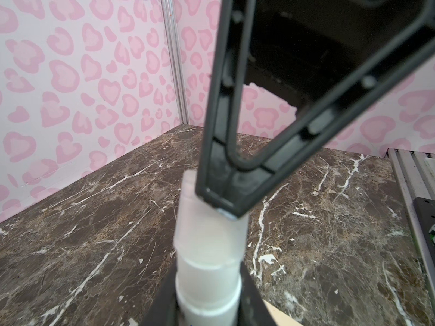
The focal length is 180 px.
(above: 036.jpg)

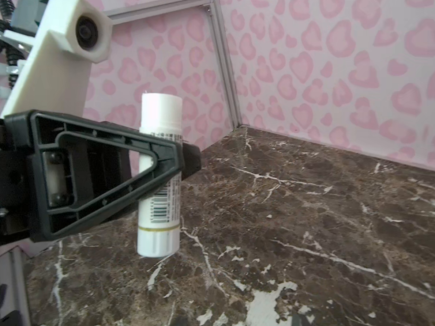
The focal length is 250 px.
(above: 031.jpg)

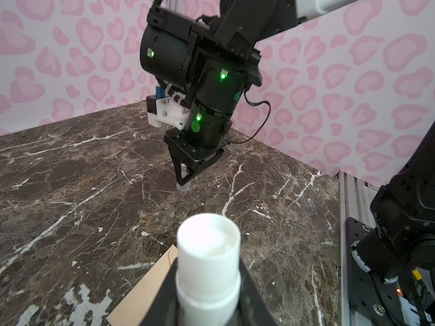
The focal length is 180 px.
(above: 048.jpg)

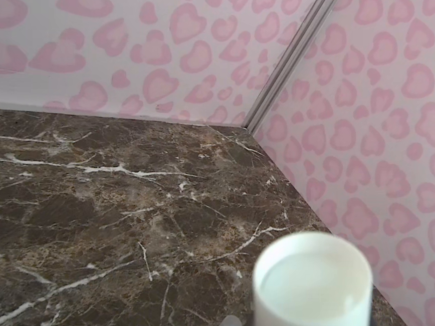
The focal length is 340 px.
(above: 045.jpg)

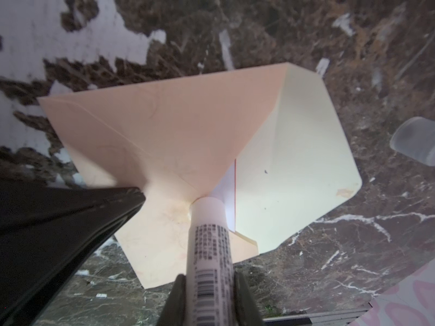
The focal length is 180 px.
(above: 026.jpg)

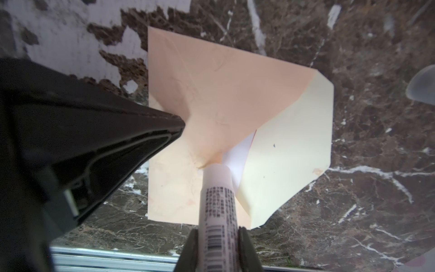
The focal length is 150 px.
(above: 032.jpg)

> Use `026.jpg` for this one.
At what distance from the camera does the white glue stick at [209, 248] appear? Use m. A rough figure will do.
From the lens, the white glue stick at [209, 248] is about 0.09 m away.
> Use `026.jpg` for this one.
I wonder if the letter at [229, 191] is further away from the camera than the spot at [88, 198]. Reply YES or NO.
YES
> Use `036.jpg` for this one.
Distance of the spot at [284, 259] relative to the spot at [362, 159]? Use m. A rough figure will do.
Between the spot at [362, 159] and the spot at [284, 259], the distance is 0.37 m.
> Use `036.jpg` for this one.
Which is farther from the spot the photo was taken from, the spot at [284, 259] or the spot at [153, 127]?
In terms of distance to the camera, between the spot at [284, 259] and the spot at [153, 127] the larger belongs to the spot at [153, 127].
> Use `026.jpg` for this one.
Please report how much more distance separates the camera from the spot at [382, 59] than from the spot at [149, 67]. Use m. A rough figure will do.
Measured from the camera, the spot at [382, 59] sits behind the spot at [149, 67] by 0.03 m.
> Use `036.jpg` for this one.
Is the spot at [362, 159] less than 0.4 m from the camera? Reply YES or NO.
NO
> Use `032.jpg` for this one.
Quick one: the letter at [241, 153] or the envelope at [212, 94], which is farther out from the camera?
For the envelope at [212, 94] versus the letter at [241, 153], the deeper object is the letter.
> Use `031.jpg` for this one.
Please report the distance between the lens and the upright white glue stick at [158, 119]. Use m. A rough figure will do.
The estimated depth of the upright white glue stick at [158, 119] from the camera is 0.15 m.
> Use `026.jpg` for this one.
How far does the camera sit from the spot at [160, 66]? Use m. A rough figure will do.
The distance between the lens and the spot at [160, 66] is 0.08 m.
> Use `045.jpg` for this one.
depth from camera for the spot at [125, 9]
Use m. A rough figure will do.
Looking through the camera, the spot at [125, 9] is about 0.58 m away.
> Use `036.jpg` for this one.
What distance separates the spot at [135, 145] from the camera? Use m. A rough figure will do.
The camera is separated from the spot at [135, 145] by 0.67 m.
